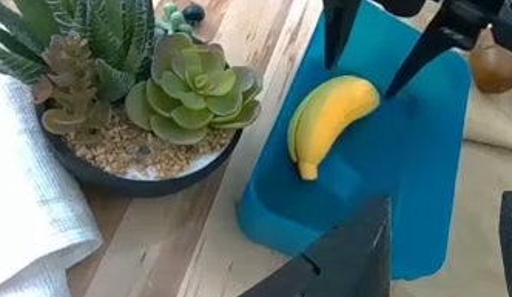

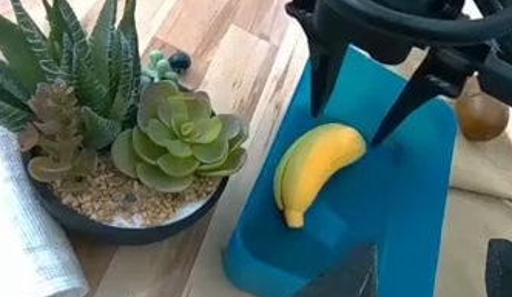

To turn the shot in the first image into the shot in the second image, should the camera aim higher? Yes.
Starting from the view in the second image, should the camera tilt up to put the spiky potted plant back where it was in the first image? No.
